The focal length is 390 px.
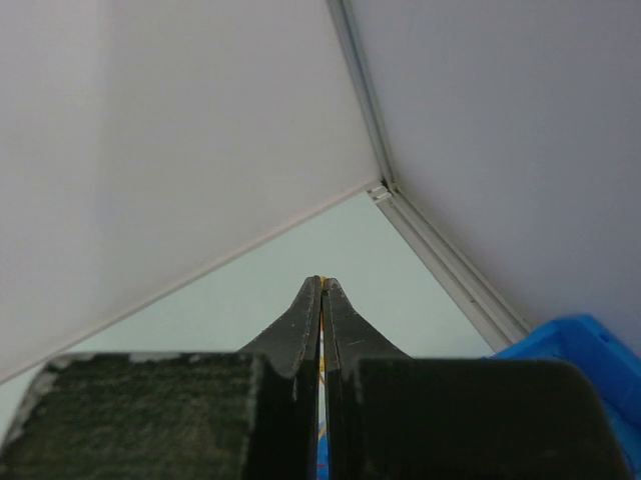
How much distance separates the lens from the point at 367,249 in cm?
77.8

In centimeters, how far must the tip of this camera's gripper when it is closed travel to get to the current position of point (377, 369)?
11.6

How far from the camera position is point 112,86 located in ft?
2.050

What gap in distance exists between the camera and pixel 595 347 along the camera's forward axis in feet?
1.445

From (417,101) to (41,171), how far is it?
64.0cm

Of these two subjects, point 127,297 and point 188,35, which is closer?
point 188,35

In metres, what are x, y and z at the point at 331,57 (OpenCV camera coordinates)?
(0.011, -0.341, 0.716)

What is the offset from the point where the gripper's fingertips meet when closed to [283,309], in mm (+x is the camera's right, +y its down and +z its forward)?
(-77, 110, 596)

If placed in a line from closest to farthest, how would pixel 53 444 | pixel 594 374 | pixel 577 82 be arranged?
pixel 53 444 → pixel 577 82 → pixel 594 374

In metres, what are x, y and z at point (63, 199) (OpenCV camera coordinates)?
(-0.476, -0.079, 0.705)

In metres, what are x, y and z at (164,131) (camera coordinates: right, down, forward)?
(-0.286, -0.199, 0.695)

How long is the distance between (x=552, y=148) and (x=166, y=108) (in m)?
0.593

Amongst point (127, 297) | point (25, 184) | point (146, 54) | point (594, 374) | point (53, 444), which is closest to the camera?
point (53, 444)

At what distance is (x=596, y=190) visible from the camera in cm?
34.6

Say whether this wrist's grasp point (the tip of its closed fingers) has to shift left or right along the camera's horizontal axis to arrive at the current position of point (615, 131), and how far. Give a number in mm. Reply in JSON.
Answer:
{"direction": "right", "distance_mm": 225}

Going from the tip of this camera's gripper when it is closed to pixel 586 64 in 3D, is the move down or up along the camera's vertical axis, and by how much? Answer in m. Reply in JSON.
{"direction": "up", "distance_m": 0.153}

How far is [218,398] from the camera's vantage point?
0.032 meters

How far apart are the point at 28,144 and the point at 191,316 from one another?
417 mm

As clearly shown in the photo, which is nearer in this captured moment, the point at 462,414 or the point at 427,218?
the point at 462,414

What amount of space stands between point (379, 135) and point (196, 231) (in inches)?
17.33

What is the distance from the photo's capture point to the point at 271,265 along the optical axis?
0.835m

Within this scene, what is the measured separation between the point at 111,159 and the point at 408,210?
584mm

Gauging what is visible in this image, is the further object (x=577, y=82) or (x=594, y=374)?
(x=594, y=374)

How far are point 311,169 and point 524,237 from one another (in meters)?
0.472

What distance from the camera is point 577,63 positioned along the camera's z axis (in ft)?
0.990

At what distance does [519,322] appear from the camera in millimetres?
608

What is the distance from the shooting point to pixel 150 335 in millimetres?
814
